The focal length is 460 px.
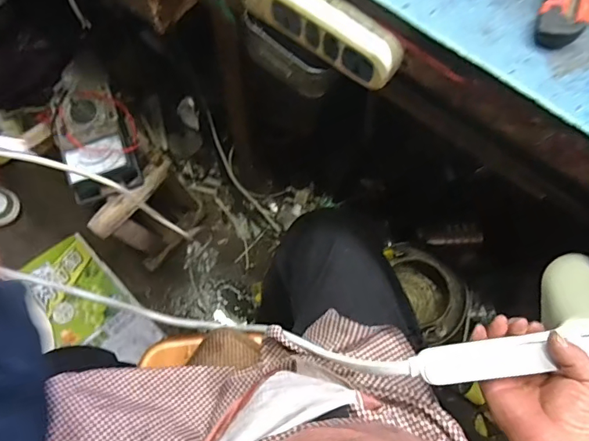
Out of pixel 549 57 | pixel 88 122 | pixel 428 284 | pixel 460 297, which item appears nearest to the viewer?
pixel 549 57

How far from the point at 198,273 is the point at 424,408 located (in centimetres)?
75.8

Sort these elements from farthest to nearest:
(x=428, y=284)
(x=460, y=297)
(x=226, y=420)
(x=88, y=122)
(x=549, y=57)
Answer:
(x=428, y=284), (x=460, y=297), (x=88, y=122), (x=226, y=420), (x=549, y=57)

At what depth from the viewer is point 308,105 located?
1044 millimetres

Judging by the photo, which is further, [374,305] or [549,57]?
[374,305]

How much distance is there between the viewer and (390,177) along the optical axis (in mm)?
1099

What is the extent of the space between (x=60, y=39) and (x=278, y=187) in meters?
0.638

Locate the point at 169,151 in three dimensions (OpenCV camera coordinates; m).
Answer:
(-0.325, -0.178, 1.220)

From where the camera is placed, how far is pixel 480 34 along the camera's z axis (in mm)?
401

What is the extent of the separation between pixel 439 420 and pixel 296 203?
709 mm

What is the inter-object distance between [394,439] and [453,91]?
0.318 m

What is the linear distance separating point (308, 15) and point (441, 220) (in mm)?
743

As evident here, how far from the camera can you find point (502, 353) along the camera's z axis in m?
0.463

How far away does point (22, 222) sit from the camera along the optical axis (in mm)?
1185

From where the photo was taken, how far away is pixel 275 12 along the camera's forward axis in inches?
18.76

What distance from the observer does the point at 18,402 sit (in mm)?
334

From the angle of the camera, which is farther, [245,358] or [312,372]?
[245,358]

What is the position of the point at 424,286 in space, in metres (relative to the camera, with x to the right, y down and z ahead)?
(0.318, 0.164, 1.129)

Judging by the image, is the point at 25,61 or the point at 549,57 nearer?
the point at 549,57

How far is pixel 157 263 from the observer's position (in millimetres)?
1104

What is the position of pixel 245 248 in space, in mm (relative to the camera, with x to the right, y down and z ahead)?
(-123, 72, 1161)

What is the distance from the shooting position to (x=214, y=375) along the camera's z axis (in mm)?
610

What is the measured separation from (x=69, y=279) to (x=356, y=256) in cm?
81.9
